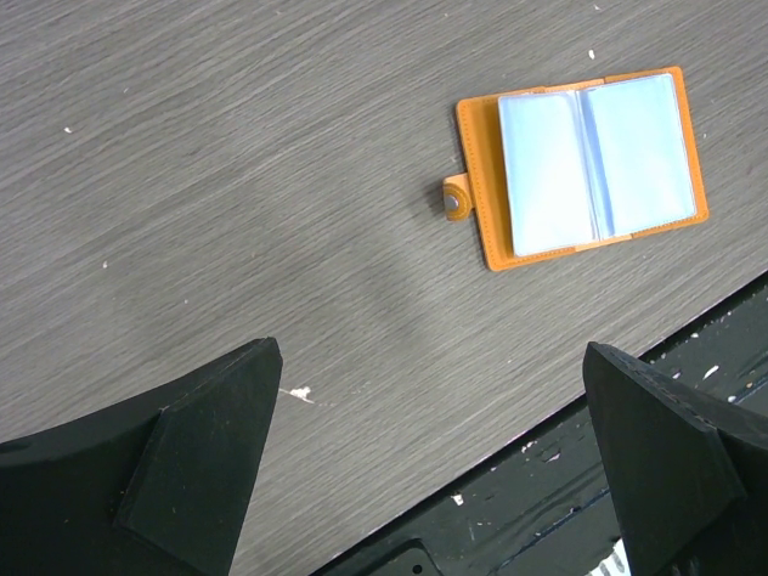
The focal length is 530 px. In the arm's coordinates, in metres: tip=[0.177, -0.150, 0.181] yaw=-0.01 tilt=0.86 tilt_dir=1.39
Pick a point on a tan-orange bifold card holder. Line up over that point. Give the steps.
Tan-orange bifold card holder: pixel (484, 199)
Spot straight below the gripper: (375, 309)
Error right in the picture ≈ 0.065 m
Error up in the picture ≈ 0.067 m
Picture right, in the arm's axes = (cos(yaw), sin(yaw)) = (cos(-0.01), sin(-0.01)) = (1.000, -0.010)
Picture up, in the arm's axes = (-sin(yaw), cos(yaw)) = (0.010, 1.000)
Move = error right · picture right + error up · picture up = 0.065 · (1.000, -0.010) + 0.067 · (0.010, 1.000) = (0.066, 0.066) m
New position = tip + move = (0.177, -0.150) + (0.066, 0.066) = (0.243, -0.084) m
Distance to move = √(0.066² + 0.066²) = 0.093 m
Lined up before the move (within 0.02 m)? 0.093 ≥ 0.02, so no
